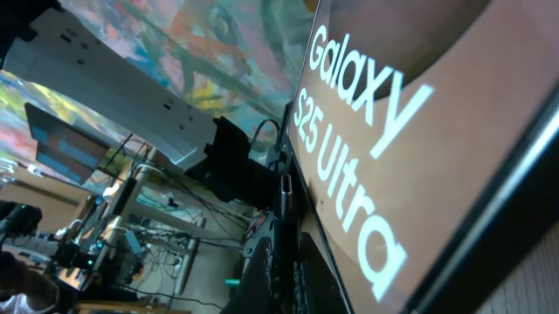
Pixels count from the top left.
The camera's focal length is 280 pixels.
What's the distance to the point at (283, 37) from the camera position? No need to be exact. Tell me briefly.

872mm from the camera.

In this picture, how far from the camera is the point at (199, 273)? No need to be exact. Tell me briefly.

2139mm.

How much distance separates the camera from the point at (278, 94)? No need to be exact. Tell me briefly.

Estimated at 1075mm.

